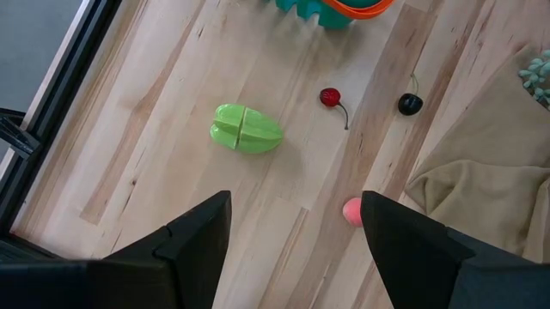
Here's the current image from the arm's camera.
Is the gap between the fingertips and the tan linen cloth at (481,179) smaller than 16 centimeters?
A) No
B) Yes
A
fingers -> the stem at (415,82): lateral, vertical, depth?
A) 15.4 centimeters right / 2.6 centimeters down / 24.4 centimeters forward
B) 15.4 centimeters left / 2.6 centimeters up / 24.4 centimeters forward
C) 15.4 centimeters right / 2.6 centimeters up / 24.4 centimeters forward
D) 15.4 centimeters left / 2.6 centimeters down / 24.4 centimeters forward
C
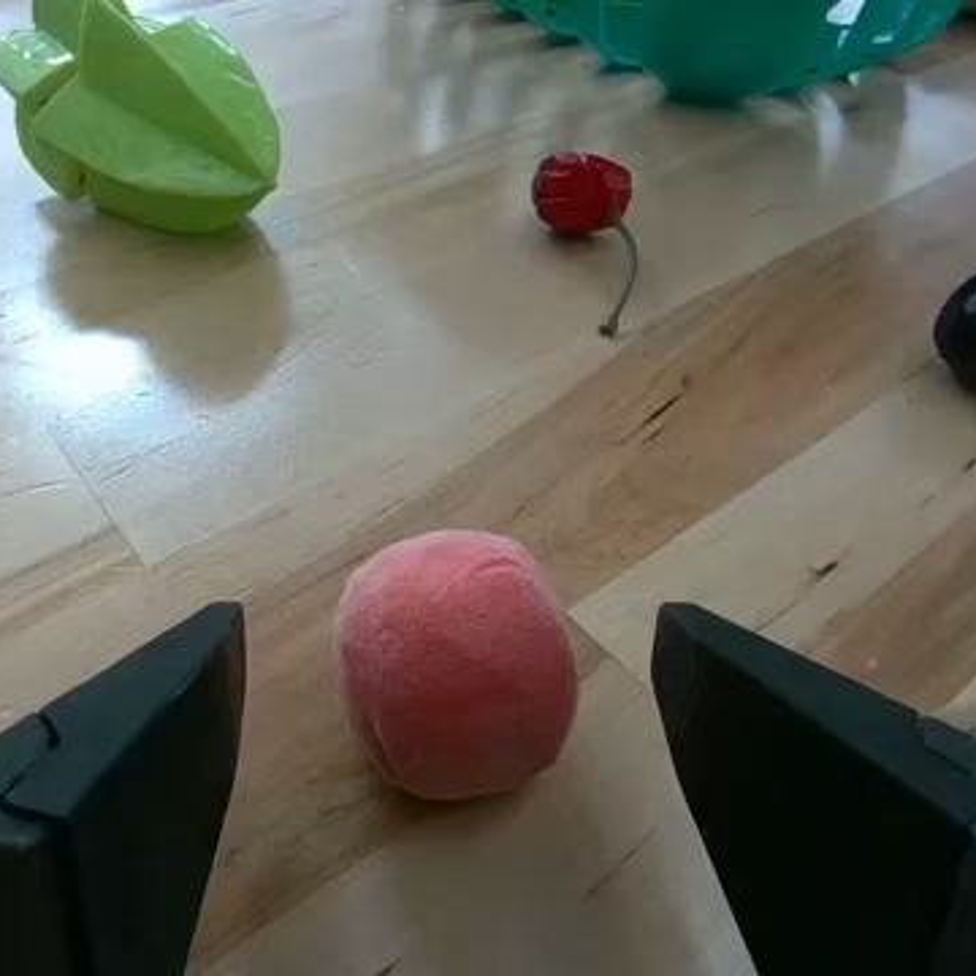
Is the gap between the fingertips and the stem smaller than 20 centimeters?
A) Yes
B) No
A
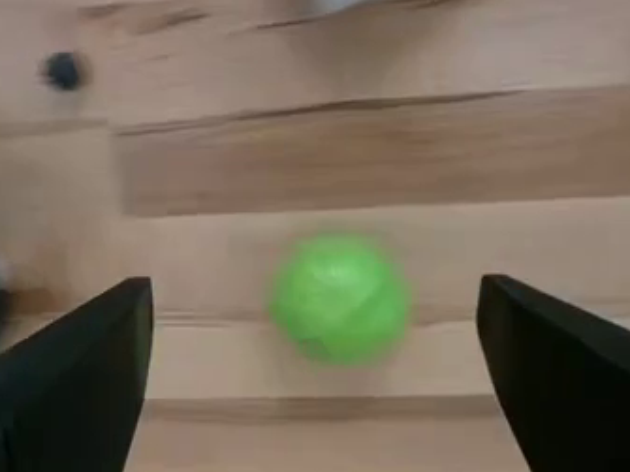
Is the gap between the fingertips and the round green ball smaller than 9 centimeters?
A) Yes
B) No
B
